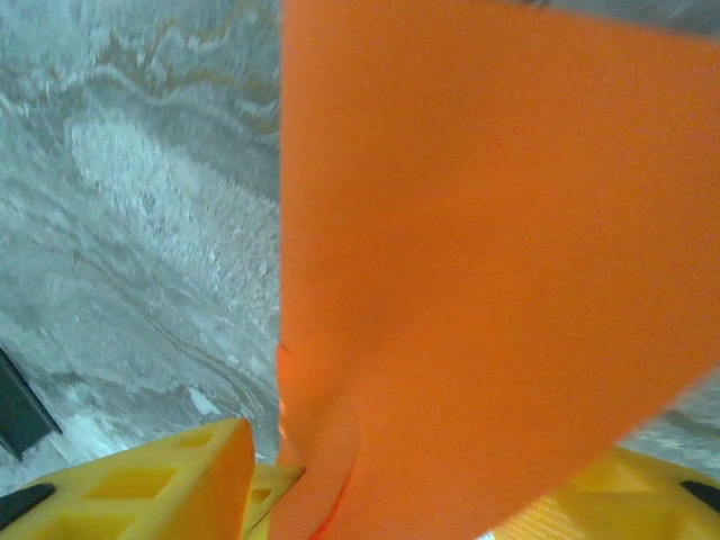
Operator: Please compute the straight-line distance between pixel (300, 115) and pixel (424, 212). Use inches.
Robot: Straight line: 1.4 inches.
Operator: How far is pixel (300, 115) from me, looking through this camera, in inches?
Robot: It's 3.7 inches away.
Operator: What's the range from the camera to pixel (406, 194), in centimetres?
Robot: I'd say 8.9 centimetres.
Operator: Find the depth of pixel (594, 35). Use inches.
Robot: 2.4 inches from the camera.
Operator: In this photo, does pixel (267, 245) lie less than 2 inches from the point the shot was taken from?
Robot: nope
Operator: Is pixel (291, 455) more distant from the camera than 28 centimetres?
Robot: nope
